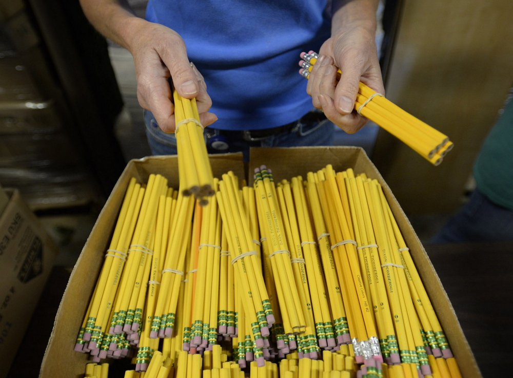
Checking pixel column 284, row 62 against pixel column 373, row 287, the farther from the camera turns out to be pixel column 284, row 62.
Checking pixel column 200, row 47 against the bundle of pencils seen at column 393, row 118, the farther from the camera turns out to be pixel column 200, row 47.
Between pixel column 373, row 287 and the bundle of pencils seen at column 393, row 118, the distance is 0.198 metres.
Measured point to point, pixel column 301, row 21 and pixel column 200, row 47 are 0.155 metres apart.
